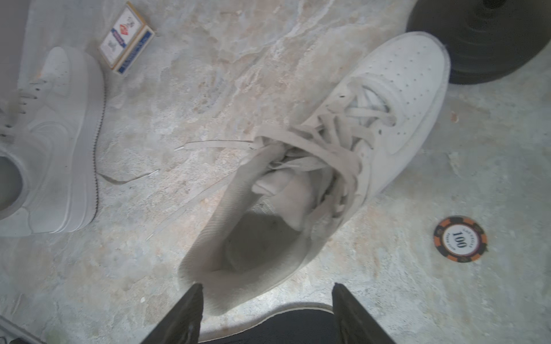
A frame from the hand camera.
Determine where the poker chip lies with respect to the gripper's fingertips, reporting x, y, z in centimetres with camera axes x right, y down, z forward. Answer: (18.5, -0.2, 9.0)
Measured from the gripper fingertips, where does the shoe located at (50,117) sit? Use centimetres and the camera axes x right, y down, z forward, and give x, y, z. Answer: (-30.7, -13.7, 17.9)
